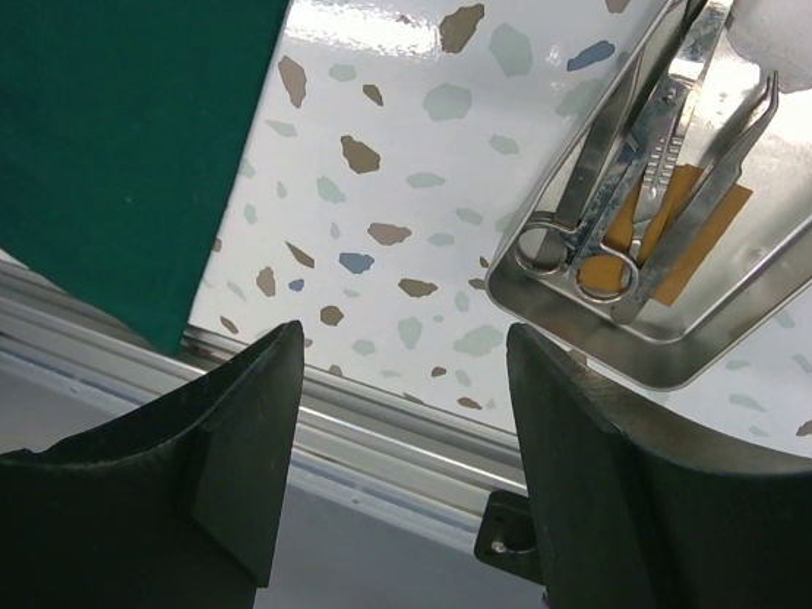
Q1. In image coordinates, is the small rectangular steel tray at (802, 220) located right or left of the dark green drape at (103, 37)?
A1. right

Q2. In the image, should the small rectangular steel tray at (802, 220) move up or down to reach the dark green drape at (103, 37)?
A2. up

